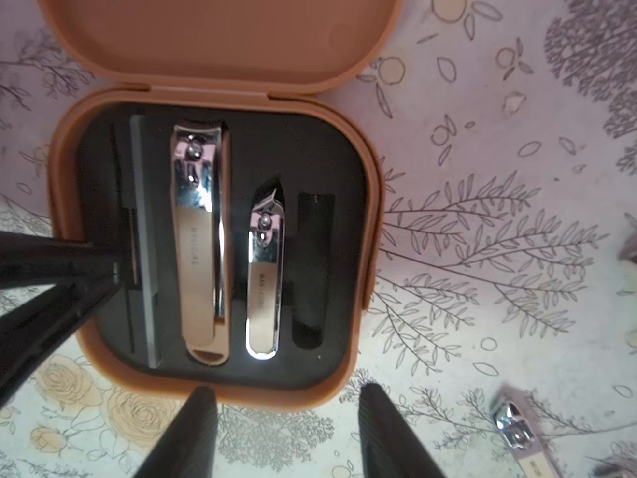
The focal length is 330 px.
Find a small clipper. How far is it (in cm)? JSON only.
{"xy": [264, 279], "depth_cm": 11.8}
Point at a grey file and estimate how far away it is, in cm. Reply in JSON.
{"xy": [144, 239], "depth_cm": 11.6}
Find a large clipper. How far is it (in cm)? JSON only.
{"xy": [201, 239], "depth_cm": 11.2}
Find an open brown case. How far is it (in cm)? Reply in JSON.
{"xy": [219, 13], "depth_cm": 9.9}
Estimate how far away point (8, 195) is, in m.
0.132
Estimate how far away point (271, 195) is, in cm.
11.1
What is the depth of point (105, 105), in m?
0.103
